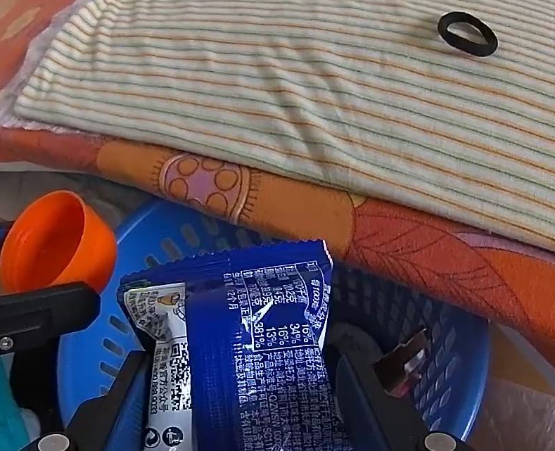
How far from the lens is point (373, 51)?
221mm

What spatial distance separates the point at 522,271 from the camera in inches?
6.06

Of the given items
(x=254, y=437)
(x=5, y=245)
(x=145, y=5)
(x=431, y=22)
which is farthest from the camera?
(x=145, y=5)

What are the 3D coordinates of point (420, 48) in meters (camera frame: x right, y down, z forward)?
(0.079, -0.097, 0.214)

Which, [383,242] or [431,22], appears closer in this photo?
[383,242]

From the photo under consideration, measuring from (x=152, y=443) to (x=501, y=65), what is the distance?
0.753 feet

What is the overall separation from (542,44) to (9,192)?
0.898 meters

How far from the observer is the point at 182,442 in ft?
0.304

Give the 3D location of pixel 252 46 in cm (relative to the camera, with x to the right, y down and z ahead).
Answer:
(-1.4, -11.0, 25.0)

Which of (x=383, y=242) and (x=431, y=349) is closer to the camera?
(x=383, y=242)

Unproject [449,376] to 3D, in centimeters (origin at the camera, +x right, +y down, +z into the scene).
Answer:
(9.8, 8.3, 22.1)

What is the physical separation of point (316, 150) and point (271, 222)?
0.130 feet

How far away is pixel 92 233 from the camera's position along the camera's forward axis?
142 mm

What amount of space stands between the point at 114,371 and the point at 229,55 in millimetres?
224

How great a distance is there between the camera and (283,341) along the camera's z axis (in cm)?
10.7

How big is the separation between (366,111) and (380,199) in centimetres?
4.9

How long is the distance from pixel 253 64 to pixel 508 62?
0.475ft

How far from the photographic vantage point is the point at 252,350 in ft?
0.346

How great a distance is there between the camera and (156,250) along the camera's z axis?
1.009 ft

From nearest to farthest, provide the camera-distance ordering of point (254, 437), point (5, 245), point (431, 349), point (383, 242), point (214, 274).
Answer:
point (254, 437), point (214, 274), point (5, 245), point (383, 242), point (431, 349)

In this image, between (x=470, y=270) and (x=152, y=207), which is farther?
(x=152, y=207)

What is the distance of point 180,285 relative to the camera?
0.382 ft

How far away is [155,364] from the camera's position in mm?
103
